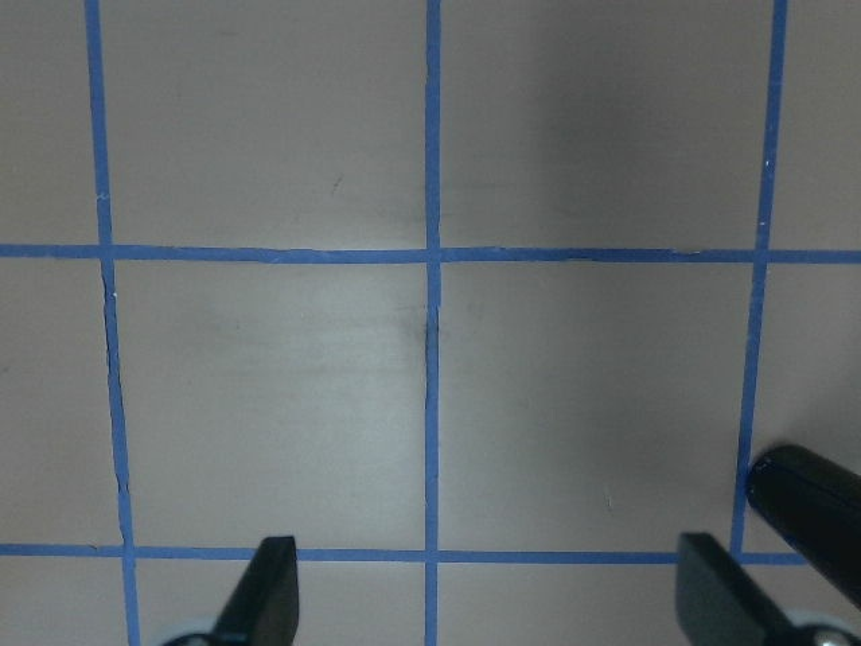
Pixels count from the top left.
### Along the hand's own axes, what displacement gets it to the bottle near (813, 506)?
Shift 238 millimeters to the right, 88 millimeters down and 241 millimeters forward.

